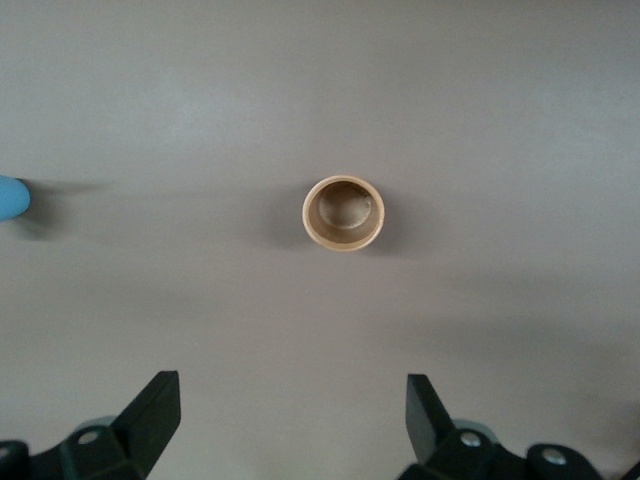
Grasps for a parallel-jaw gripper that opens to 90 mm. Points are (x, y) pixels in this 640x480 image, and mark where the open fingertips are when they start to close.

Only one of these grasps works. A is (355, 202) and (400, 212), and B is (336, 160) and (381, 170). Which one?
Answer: A

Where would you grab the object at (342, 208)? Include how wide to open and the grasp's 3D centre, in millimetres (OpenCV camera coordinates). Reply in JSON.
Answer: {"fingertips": [[348, 237], [357, 170]], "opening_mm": 89, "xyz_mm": [40, -49, 514]}

